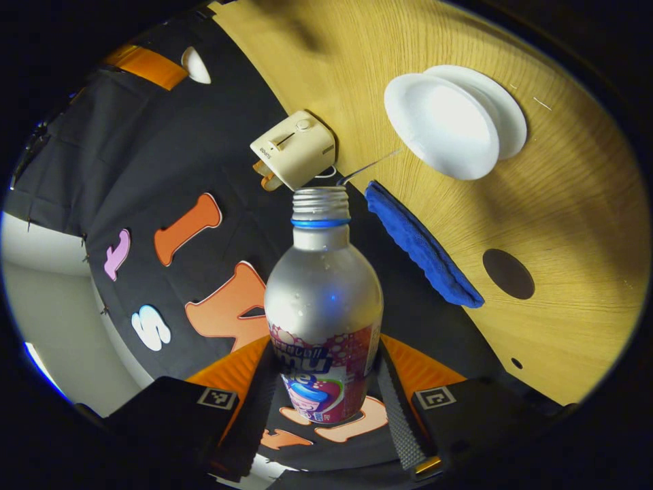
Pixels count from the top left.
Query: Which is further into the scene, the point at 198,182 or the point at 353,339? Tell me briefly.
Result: Farther: the point at 198,182
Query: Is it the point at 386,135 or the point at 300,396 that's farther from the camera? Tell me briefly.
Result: I'd go with the point at 386,135.
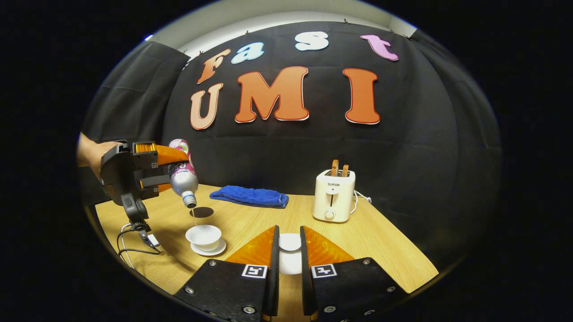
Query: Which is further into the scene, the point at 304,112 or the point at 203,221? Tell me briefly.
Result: Farther: the point at 304,112
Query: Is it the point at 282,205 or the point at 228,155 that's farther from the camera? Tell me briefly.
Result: I'd go with the point at 228,155.
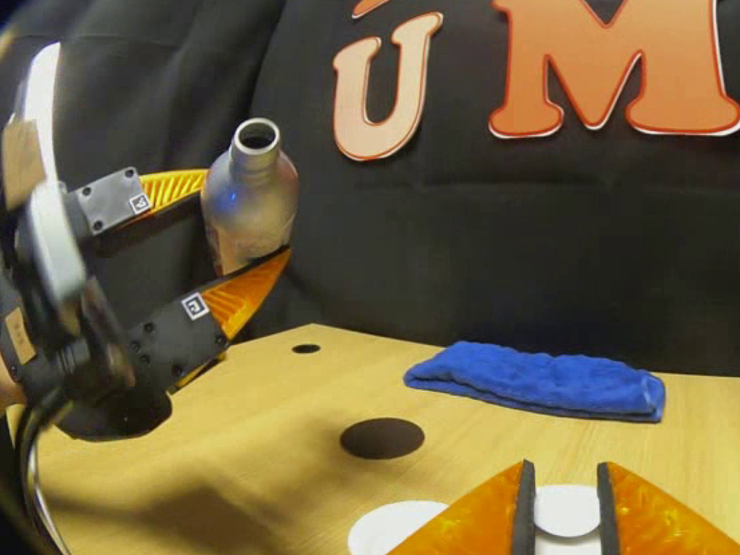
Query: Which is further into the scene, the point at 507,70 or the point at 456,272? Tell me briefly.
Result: Farther: the point at 456,272
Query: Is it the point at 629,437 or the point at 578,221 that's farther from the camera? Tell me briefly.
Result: I'd go with the point at 578,221.
